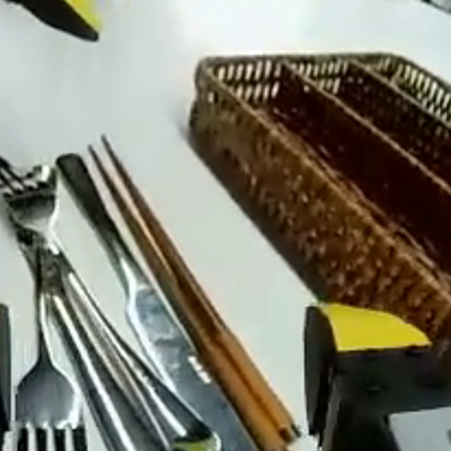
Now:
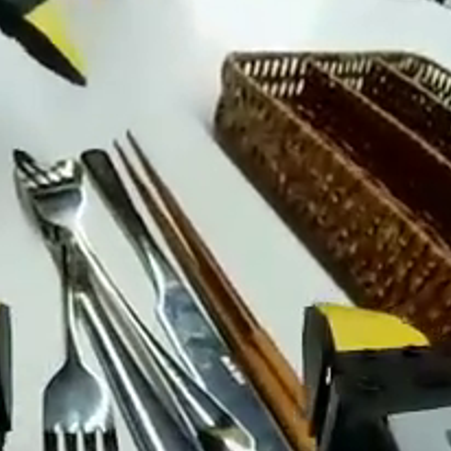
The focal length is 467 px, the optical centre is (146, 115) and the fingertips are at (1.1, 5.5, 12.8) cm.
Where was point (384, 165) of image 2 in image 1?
[357, 167]
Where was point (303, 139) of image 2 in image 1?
[272, 142]
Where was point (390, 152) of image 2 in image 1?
[363, 154]
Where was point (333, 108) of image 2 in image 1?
[308, 111]
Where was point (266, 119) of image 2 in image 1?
[237, 123]
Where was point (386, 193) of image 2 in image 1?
[357, 195]
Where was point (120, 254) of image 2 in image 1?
[91, 257]
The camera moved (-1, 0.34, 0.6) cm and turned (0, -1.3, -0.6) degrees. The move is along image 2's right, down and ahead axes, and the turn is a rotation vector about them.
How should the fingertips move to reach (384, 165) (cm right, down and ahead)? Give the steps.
Same point in image 1: (357, 167)
Lens distortion: too large to triangulate
Depth by eye: about 28.2 cm
Right of the camera: about 15.8 cm
Down from the camera: about 3.3 cm
From the fingertips = (right, down, depth) - fingertips = (15.8, 3.3, 28.2) - (1.1, 5.5, 12.8) = (14.7, -2.2, 15.4) cm
Between the fingers? no
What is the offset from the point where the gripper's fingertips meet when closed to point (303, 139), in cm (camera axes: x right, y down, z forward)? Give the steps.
Same point in image 1: (272, 142)
Lens distortion: too large to triangulate
Depth by eye: about 24.8 cm
Right of the camera: about 8.6 cm
Down from the camera: about 1.3 cm
From the fingertips = (right, down, depth) - fingertips = (8.6, 1.3, 24.8) - (1.1, 5.5, 12.8) = (7.5, -4.2, 12.0) cm
Between the fingers? no
